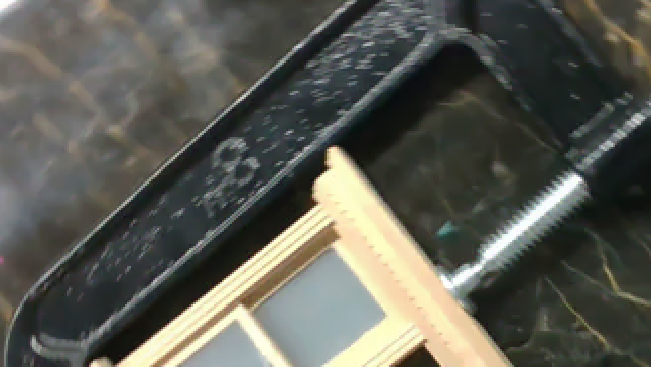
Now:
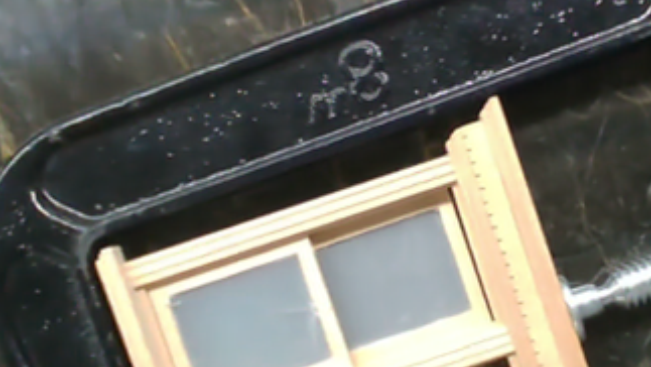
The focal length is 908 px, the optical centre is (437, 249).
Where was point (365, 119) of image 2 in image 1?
[249, 199]
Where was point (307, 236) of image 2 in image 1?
[239, 302]
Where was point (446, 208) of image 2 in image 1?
[337, 243]
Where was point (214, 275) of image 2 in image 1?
[181, 356]
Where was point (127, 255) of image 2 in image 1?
[112, 362]
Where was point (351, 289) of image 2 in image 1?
[289, 331]
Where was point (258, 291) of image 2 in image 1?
[218, 357]
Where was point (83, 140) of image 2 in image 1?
[54, 289]
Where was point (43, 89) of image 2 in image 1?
[18, 262]
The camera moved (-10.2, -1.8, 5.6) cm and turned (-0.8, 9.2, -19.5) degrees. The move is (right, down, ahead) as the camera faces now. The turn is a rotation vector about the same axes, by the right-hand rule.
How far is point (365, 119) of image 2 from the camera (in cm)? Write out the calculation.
Same point in image 1: (249, 199)
Lens distortion: small
Without the rotation = (249, 199) rotated by (0.8, -9.2, 19.5) degrees = (125, 96)
Parallax in x = 125 - 365 = -240 px
Pixels from centre = 125 - 437 = -312 px
Depth = (focal length × move right - pixels from centre × move ahead) / parallax = (908 × (-10.2) - (-312) × 5.6) / (-240) = (-9261.6 - (-1747.2)) / (-240) = -7514.4 / (-240) = 31.3 cm
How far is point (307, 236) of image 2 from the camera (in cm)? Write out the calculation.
Same point in image 1: (239, 302)
Lens distortion: small
Without the rotation = (239, 302) rotated by (0.8, -9.2, 19.5) degrees = (78, 194)
Parallax in x = 78 - 307 = -229 px
Pixels from centre = 78 - 437 = -359 px
Depth = (focal length × move right - pixels from centre × move ahead) / parallax = (908 × (-10.2) - (-359) × 5.6) / (-229) = (-9261.6 - (-2010.4)) / (-229) = -7251.2 / (-229) = 31.7 cm
